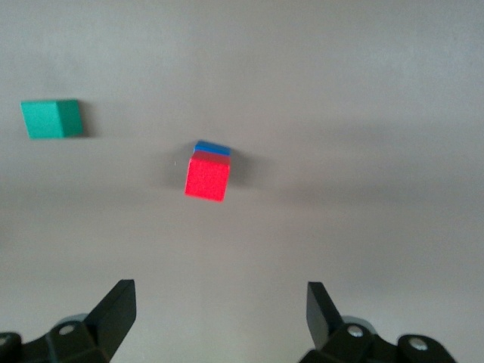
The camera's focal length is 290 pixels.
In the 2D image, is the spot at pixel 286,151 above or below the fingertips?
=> Above
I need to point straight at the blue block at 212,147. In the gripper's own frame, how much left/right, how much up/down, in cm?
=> Left by 3.1 cm, up by 7.9 cm
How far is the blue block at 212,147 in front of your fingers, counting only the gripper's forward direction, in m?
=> 0.265 m
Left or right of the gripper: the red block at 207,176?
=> Left
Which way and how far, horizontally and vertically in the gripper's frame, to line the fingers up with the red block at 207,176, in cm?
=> Left by 3.2 cm, up by 4.4 cm
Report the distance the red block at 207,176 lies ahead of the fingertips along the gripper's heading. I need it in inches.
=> 8.0 in
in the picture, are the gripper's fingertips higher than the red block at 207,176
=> No
